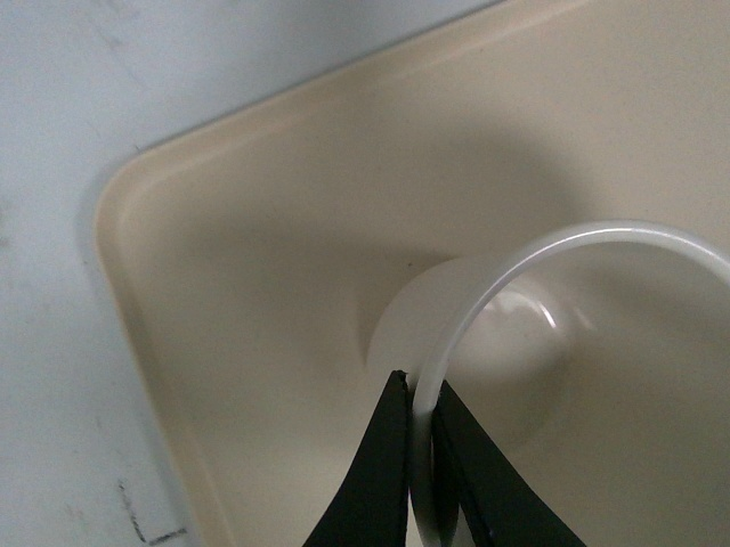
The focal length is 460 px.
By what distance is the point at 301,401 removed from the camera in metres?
0.182

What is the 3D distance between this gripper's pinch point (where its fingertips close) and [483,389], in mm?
85

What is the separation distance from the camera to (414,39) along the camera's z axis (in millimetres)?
191

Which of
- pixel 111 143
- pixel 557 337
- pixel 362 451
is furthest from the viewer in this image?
pixel 111 143

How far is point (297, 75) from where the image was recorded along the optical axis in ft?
0.637

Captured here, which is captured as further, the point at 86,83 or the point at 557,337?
the point at 86,83

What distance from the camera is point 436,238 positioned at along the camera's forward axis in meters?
0.187

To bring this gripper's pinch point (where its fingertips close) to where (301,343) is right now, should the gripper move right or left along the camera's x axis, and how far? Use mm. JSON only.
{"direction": "left", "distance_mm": 34}

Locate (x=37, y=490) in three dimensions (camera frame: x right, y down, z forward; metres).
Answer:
(-0.132, 0.085, 0.182)

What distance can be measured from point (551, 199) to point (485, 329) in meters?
0.063

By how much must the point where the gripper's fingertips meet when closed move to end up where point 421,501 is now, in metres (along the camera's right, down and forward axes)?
(0.002, 0.020, -0.018)

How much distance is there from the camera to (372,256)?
187 millimetres

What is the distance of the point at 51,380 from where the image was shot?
18.5 centimetres

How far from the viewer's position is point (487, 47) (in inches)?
7.70

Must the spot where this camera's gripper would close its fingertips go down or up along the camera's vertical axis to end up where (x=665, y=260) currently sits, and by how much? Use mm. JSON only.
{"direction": "up", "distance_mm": 26}

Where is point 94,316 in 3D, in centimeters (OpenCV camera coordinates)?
(-11.2, 1.5, 18.7)

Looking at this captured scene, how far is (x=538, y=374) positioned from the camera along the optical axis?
0.174m

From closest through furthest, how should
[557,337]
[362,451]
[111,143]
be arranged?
[362,451] → [557,337] → [111,143]

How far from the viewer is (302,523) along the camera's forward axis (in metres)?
0.178

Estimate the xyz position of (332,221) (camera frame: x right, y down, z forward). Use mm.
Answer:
(-13, -24, 189)

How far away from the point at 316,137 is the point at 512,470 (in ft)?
0.515

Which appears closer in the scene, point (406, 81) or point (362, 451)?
point (362, 451)

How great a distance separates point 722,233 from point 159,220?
0.233 meters

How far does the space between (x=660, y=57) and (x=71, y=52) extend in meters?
0.257

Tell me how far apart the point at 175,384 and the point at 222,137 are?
0.104 meters

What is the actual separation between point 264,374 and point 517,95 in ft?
0.519
